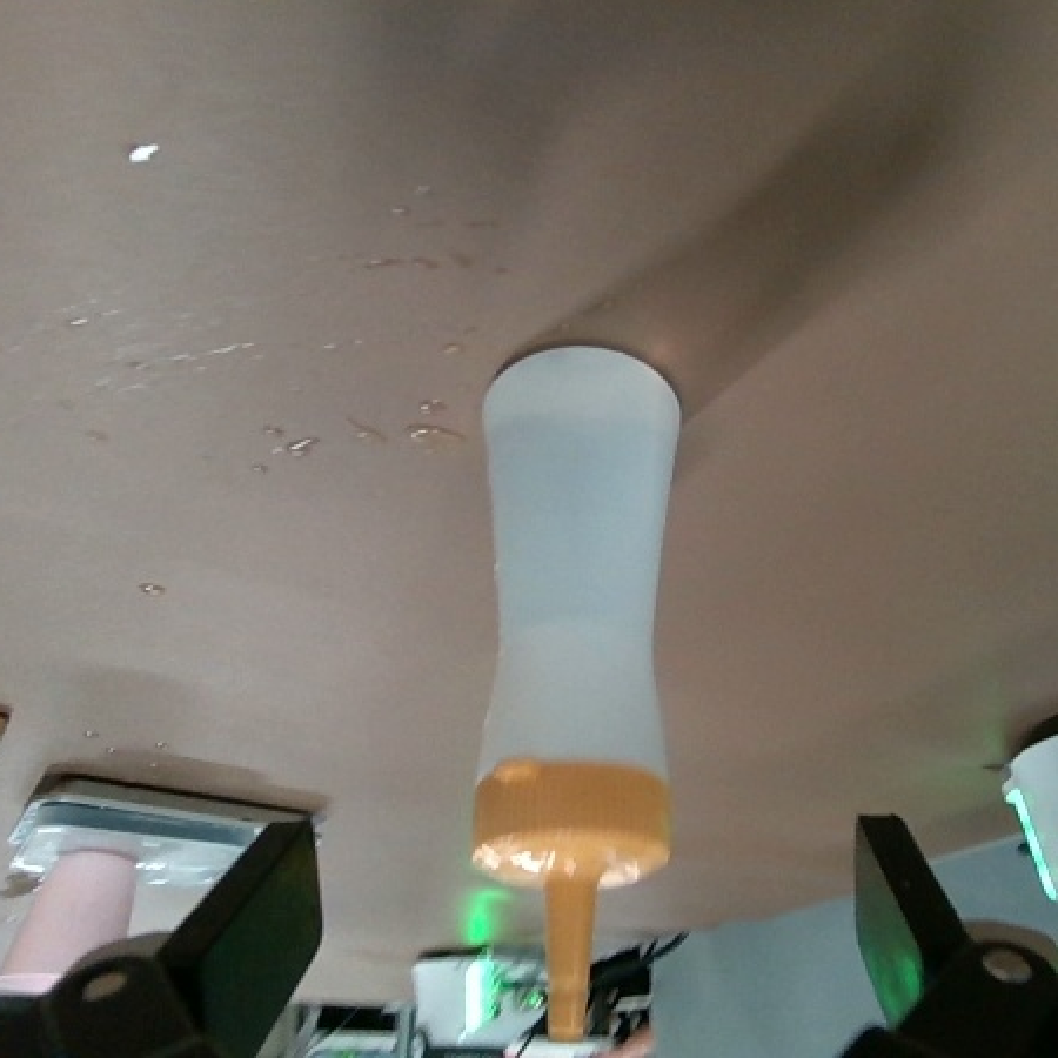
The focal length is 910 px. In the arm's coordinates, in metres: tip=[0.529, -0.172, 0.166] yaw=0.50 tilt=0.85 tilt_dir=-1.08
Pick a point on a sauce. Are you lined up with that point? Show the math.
Sauce: at (572, 685)
Spot straight below the gripper: (609, 209)
Offset right in the picture ≈ -0.009 m
Offset up in the picture ≈ -0.058 m
Picture right, in the arm's axes = (cos(yaw), sin(yaw)) = (cos(0.50), sin(0.50)) = (0.878, 0.479)
Picture up, in the arm's axes = (-sin(yaw), cos(yaw)) = (-0.479, 0.878)
Move = offset right × picture right + offset up × picture up = -0.009 × (0.878, 0.479) + (-0.058) × (-0.479, 0.878) = (0.020, -0.055) m
Goal = tip + move = (0.529, -0.172) + (0.020, -0.055) = (0.549, -0.227) m
Distance to move = √(0.020² + (-0.055)²) = 0.059 m
Lined up (within 0.02 m)? 0.059 ≥ 0.02, so no
